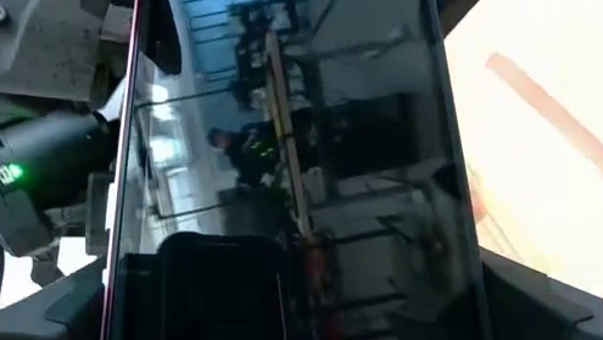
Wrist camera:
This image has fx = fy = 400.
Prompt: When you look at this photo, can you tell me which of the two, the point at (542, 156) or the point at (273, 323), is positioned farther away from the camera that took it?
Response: the point at (542, 156)

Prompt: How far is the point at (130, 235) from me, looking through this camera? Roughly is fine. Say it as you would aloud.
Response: seven centimetres

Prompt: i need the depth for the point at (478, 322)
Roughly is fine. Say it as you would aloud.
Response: eight centimetres

